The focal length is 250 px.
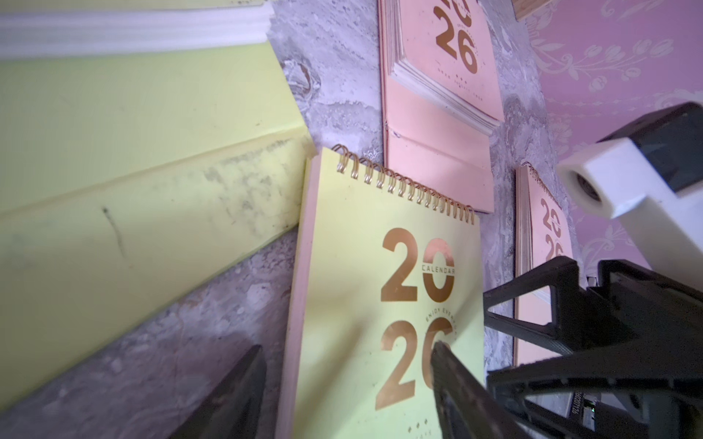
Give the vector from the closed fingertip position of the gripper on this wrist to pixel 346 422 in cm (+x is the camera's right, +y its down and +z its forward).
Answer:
(-0.1, 2.9, 0.6)

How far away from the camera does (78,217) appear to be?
0.226 ft

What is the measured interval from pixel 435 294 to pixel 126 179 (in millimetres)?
150

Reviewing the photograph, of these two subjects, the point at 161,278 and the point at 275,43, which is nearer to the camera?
the point at 161,278

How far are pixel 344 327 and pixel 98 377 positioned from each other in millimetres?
78

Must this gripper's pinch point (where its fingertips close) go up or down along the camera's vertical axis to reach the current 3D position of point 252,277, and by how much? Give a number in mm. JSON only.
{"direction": "up", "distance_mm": 27}

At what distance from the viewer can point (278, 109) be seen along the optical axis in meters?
0.111

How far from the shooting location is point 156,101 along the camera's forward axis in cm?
8.4

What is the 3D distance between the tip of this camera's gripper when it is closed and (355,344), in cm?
1.3

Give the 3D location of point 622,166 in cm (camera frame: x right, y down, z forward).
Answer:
(12.5, -2.1, 11.2)

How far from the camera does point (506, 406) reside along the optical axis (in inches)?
4.69

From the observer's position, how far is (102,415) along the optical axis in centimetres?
7.1

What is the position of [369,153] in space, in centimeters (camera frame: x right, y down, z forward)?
(1.3, -3.6, 15.2)

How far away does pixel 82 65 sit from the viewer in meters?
0.073

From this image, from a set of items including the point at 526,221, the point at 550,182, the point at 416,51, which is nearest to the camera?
the point at 416,51

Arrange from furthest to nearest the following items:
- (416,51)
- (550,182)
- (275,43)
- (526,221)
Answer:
(550,182) > (526,221) > (416,51) > (275,43)

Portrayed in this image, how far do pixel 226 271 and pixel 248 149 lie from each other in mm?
46

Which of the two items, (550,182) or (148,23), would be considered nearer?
(148,23)

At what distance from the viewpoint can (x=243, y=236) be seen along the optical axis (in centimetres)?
9.6

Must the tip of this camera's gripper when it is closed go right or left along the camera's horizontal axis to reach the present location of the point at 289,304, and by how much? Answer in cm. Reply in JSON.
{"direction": "left", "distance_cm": 2.6}

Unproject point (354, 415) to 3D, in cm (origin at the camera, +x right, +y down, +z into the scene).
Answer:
(0.2, 7.9, 10.4)

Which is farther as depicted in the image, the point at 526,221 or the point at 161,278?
the point at 526,221

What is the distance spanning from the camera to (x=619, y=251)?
19.54 inches

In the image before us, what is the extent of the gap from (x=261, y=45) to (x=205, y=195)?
6.8 cm

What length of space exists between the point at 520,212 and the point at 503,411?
0.278 meters

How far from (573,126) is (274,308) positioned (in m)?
0.646

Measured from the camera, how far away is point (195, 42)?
0.092 meters
